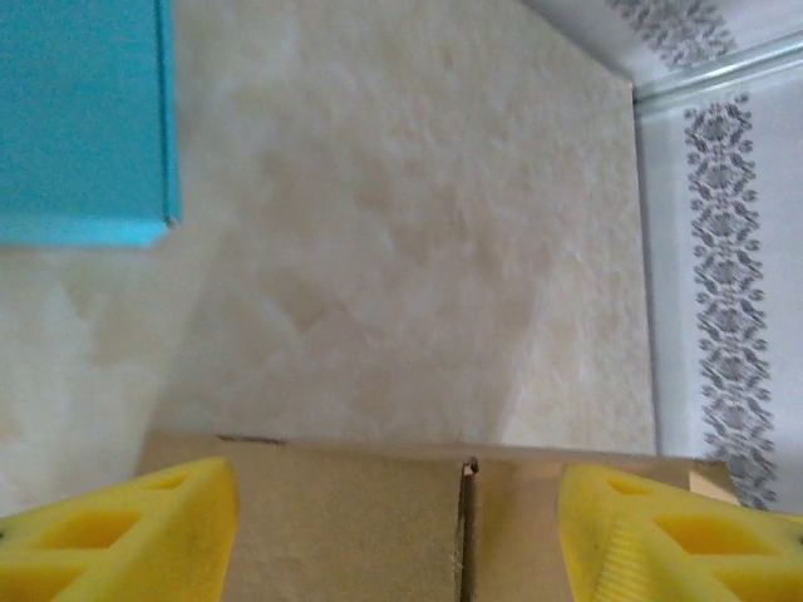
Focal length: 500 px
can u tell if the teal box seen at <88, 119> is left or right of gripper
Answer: Left.
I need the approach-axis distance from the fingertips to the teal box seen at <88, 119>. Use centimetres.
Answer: 9.4 cm.
